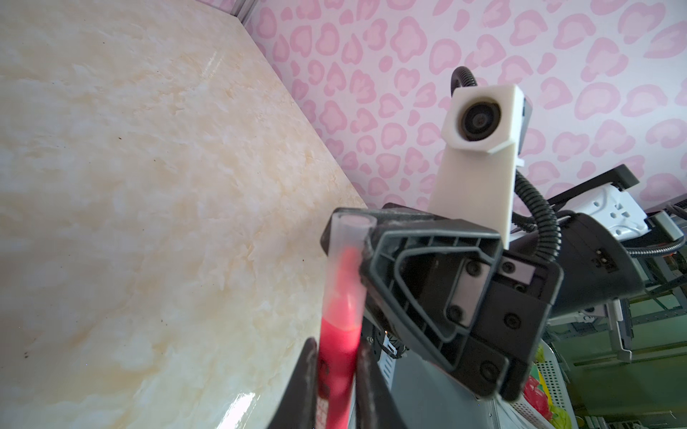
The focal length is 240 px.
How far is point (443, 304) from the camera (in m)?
0.115
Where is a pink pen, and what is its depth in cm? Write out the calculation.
Position in the image: (344, 291)
Edge pixels: (321, 319), (361, 324)
Size in the image = √((361 − 321)² + (324 − 319)²) = 40 px
True size ≈ 1.4 cm
Distance from the camera = focal length × true size / size in the image = 240 × 1.4 / 40 = 8.4 cm
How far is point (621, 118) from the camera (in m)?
0.507
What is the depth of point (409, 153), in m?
0.685
